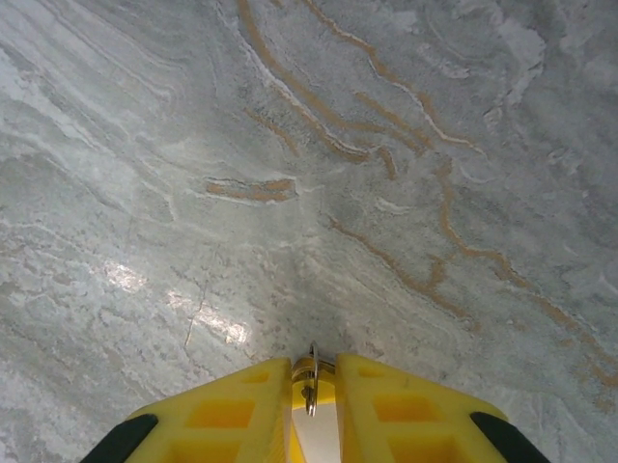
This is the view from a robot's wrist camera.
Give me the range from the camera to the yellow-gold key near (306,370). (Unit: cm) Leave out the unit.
10.1

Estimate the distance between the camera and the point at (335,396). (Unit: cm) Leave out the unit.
10.0

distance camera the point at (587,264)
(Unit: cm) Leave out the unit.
9.2

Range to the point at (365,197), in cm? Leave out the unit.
9.6

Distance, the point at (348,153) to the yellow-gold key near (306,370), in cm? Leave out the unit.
5.8

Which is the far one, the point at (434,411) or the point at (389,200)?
point at (389,200)

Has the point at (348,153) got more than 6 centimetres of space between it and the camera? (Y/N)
Y

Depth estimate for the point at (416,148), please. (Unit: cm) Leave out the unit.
9.3

